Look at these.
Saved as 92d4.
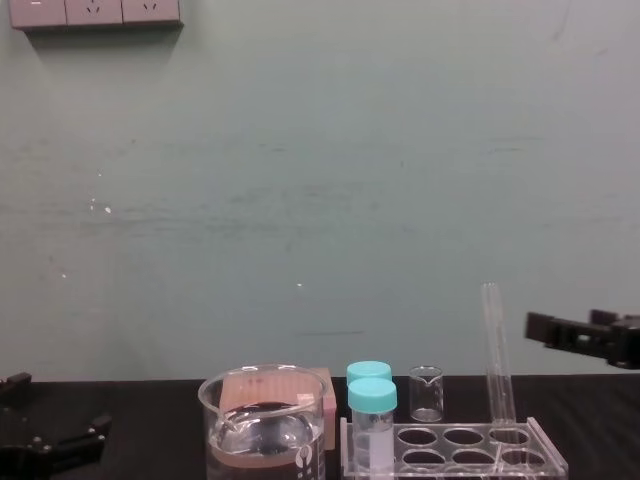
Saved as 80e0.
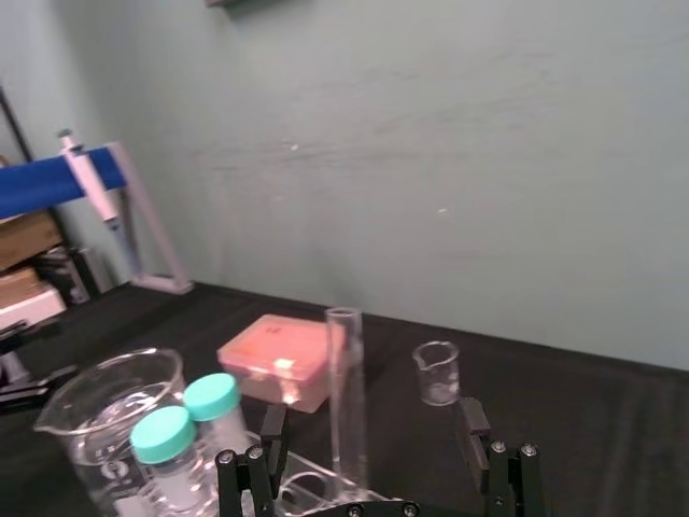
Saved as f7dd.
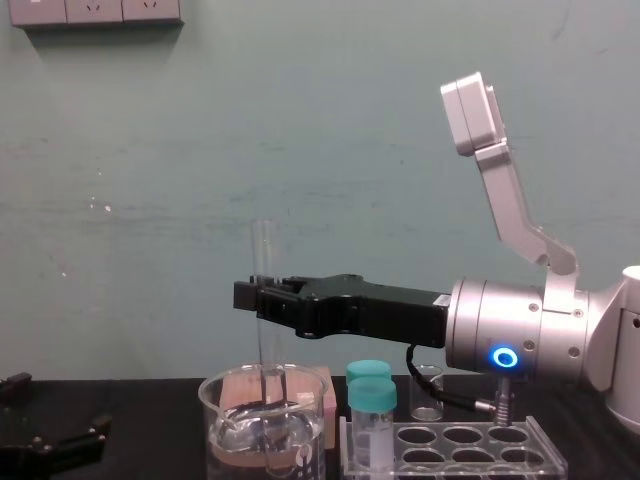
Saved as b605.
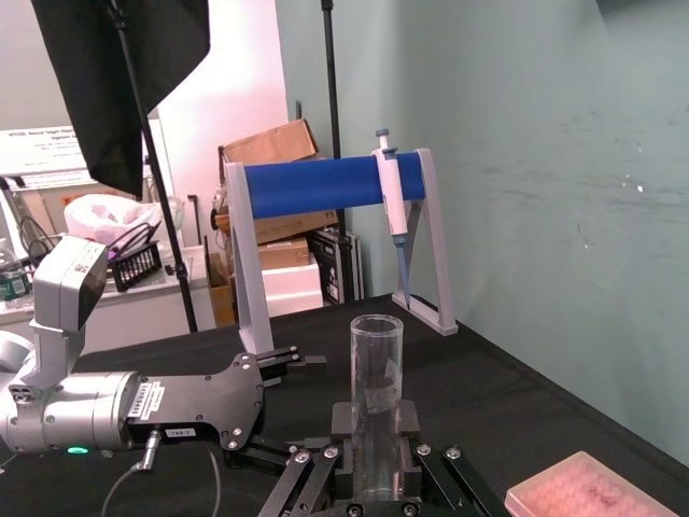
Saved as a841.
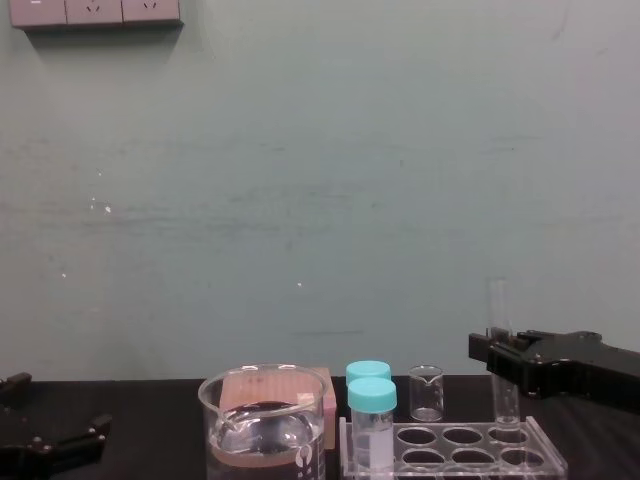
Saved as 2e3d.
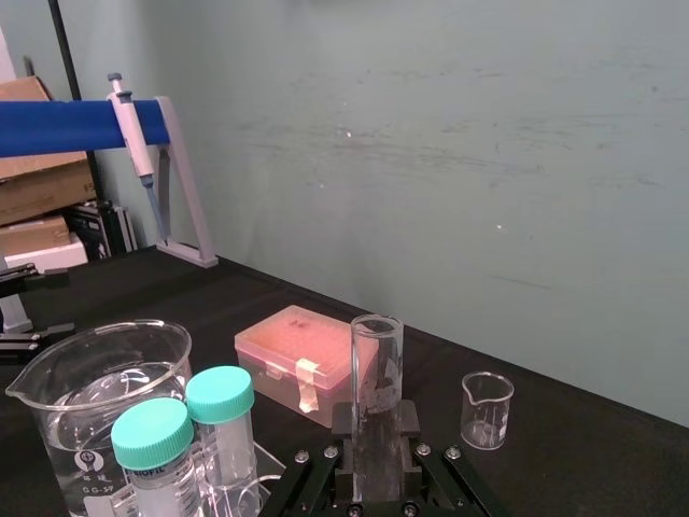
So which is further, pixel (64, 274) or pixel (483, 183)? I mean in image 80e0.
Pixel (64, 274), by depth.
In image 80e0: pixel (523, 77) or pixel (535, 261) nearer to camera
Pixel (523, 77).
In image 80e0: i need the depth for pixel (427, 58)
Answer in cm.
Somewhere near 67.4 cm.
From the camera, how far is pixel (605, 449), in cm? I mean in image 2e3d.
Close to 33.3 cm.
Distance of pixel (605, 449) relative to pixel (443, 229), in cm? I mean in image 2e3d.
48.5 cm
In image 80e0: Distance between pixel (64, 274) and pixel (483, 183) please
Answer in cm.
My estimate is 160.3 cm.
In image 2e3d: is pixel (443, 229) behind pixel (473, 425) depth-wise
Yes
